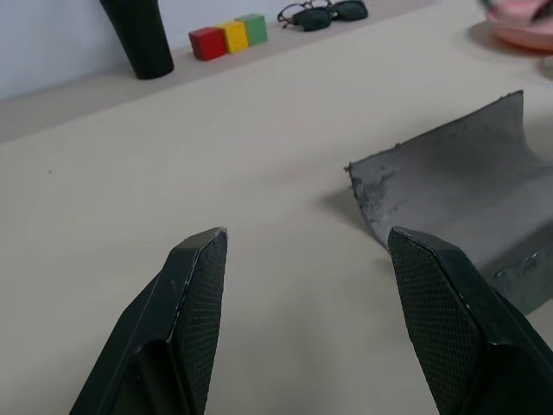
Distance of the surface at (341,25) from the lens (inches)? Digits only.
23.4

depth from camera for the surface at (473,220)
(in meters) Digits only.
0.195

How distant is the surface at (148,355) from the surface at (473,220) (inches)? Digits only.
7.6

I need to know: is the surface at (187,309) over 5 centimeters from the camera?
Yes

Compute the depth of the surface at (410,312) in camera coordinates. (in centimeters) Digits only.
8.9

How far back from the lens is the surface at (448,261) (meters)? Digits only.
0.073

